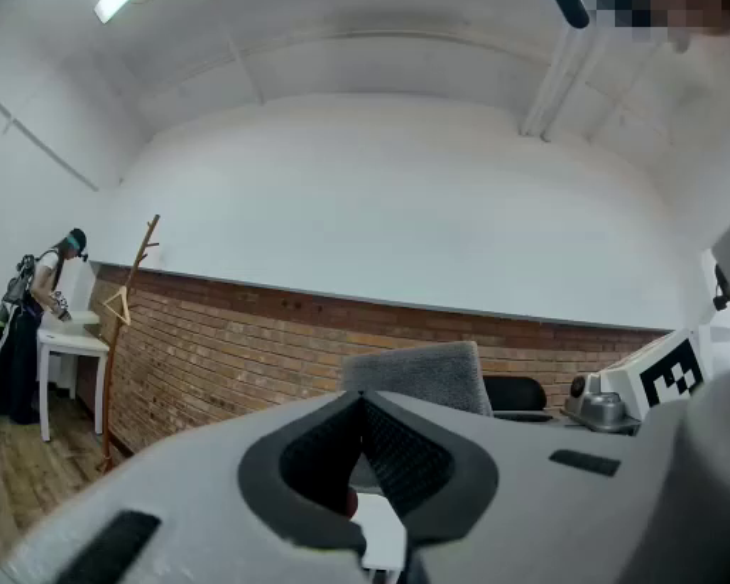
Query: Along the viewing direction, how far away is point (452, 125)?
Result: Depth: 1196mm.
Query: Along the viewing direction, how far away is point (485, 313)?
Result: Depth: 884mm.
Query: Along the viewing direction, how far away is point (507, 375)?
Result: Depth: 890mm.
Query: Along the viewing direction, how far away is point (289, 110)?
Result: Depth: 1366mm.
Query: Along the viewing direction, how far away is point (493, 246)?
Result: Depth: 937mm.
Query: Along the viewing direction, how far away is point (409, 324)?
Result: Depth: 1008mm.
